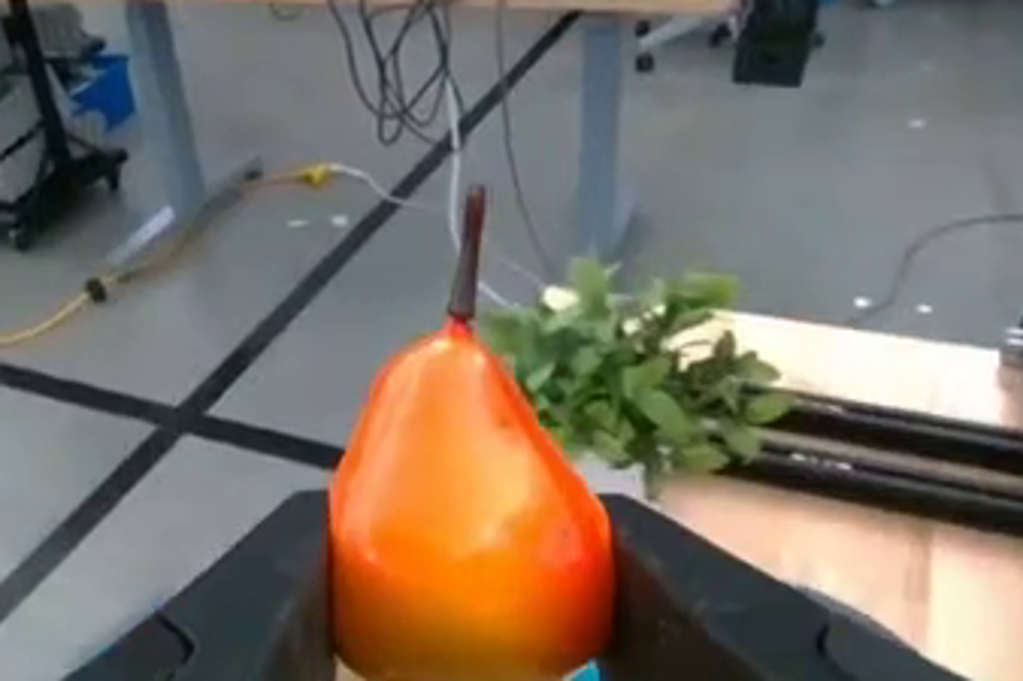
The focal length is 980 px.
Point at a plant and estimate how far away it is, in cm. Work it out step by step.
Pixel: (643, 382)
Edge pixels: (578, 260), (711, 470)
Span in pixels = √((711 − 578)² + (470 − 260)²) = 249 px
Physical span ≈ 12.5 cm
Depth = focal length × physical span ÷ span in pixels = 980 × 12.5 ÷ 249 = 49.2 cm
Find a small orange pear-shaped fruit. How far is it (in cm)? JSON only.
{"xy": [473, 576], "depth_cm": 8.9}
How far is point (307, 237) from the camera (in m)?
2.743
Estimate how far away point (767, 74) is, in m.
1.825
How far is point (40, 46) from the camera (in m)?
2.744
